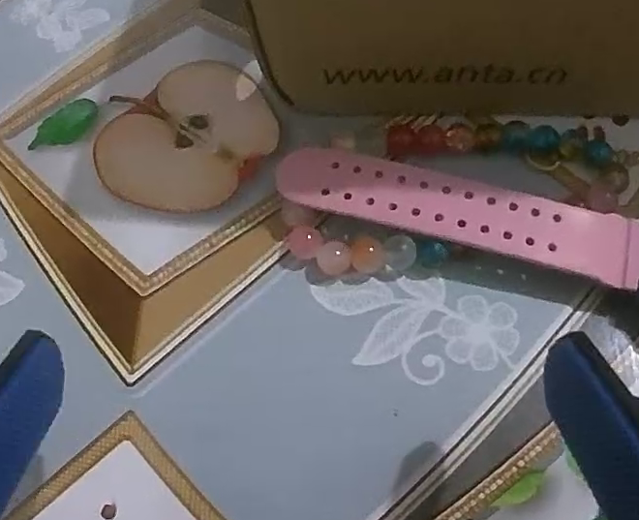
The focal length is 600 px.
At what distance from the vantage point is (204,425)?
0.528 feet

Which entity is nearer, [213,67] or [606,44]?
[606,44]

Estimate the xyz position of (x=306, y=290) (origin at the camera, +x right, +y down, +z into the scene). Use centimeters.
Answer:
(-0.4, 0.9, 17.5)

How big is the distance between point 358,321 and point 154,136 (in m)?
0.10

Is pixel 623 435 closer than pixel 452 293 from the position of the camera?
Yes

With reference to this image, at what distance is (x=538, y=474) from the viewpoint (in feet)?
0.48

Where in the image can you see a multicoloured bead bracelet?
[452, 146]

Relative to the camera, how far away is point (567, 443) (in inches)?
4.15

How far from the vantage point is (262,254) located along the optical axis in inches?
7.14

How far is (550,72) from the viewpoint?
0.17 m

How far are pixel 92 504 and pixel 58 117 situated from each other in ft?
0.48

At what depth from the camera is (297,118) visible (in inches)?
7.93

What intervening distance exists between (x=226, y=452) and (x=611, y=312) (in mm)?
116

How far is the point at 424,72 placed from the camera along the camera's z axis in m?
0.17

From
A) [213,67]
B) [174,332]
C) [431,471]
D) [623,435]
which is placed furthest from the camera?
[213,67]

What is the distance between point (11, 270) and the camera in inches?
7.44

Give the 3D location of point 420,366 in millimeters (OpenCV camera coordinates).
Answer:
(28, 30, 162)

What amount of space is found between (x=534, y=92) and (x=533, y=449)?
0.11 metres
